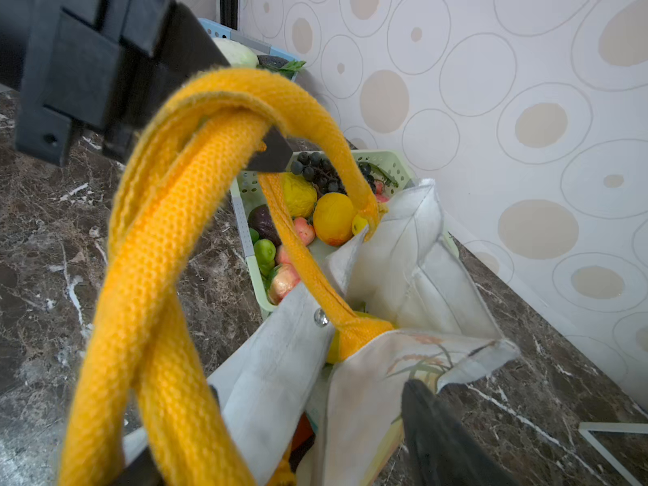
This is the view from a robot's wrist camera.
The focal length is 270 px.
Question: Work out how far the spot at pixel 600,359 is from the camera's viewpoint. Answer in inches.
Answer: 19.3

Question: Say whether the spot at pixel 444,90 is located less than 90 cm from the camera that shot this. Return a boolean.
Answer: True

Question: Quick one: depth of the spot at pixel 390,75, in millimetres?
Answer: 493

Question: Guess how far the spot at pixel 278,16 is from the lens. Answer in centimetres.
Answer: 57.8

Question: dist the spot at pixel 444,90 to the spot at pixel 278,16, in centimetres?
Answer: 39.3

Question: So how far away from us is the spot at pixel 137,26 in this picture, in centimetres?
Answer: 8.2

